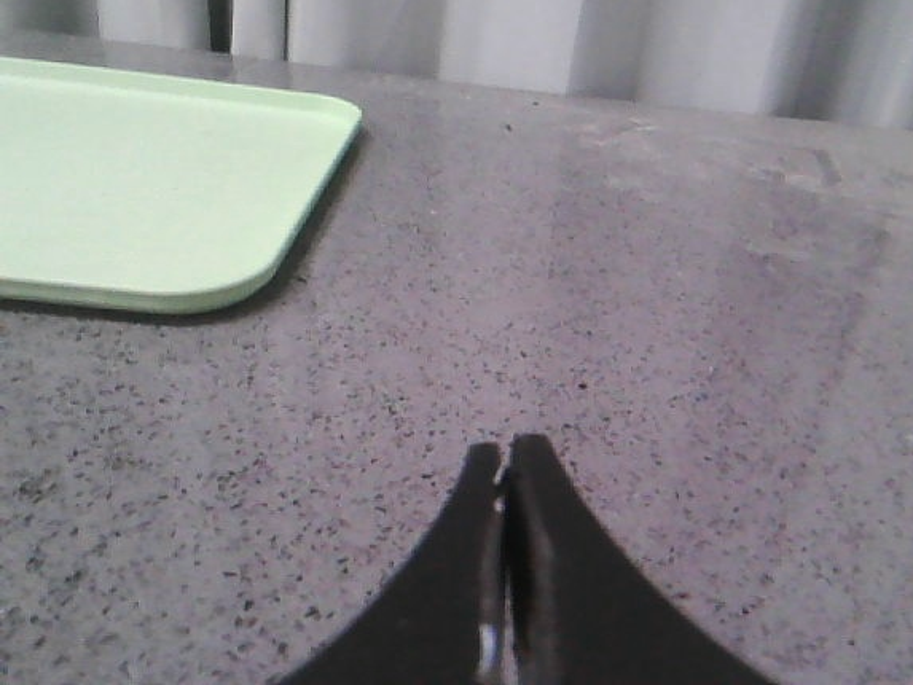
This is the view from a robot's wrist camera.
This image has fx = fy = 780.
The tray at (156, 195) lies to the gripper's left.
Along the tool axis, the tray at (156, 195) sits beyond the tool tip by 10.4 in.
